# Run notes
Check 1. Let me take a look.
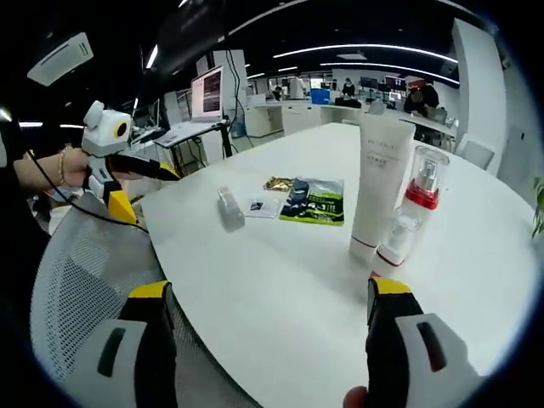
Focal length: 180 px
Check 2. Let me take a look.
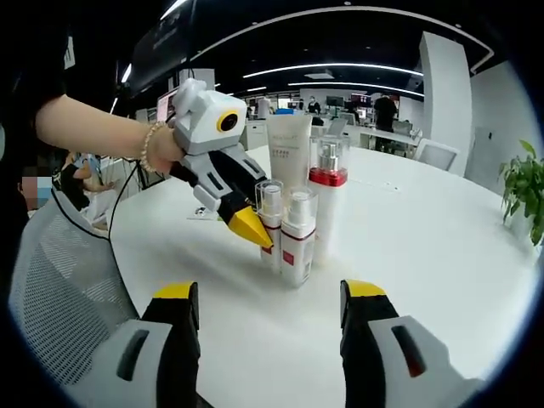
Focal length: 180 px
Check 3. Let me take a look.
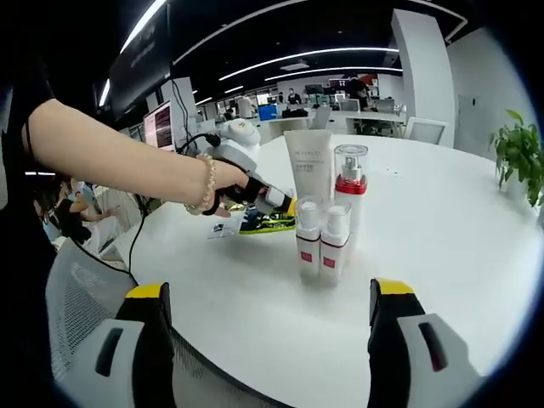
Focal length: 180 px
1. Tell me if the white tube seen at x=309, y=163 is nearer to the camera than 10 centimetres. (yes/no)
no
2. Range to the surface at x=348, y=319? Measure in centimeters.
17.1 centimetres
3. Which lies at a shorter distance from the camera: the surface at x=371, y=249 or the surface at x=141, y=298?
the surface at x=141, y=298
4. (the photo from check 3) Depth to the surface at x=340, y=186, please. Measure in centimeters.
19.7 centimetres
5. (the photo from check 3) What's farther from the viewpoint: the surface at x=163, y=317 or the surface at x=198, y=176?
the surface at x=198, y=176
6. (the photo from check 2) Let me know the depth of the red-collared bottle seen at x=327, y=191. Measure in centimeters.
17.7 centimetres
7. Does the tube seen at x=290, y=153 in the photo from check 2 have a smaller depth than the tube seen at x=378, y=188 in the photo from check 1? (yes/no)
no
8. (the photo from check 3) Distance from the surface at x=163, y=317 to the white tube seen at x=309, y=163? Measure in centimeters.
20.9 centimetres
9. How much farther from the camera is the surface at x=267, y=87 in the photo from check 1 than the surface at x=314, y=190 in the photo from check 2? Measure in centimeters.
458.7 centimetres
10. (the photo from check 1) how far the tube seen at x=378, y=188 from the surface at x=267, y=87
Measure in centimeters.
588.9 centimetres
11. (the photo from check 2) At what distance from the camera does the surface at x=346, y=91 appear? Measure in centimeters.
469.2 centimetres
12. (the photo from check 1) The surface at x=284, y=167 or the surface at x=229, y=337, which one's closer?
the surface at x=229, y=337
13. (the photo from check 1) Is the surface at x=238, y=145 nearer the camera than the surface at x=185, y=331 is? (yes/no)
no
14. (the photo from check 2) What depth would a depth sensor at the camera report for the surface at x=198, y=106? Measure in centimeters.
15.4 centimetres
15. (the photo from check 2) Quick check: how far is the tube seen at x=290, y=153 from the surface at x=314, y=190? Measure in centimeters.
5.1 centimetres
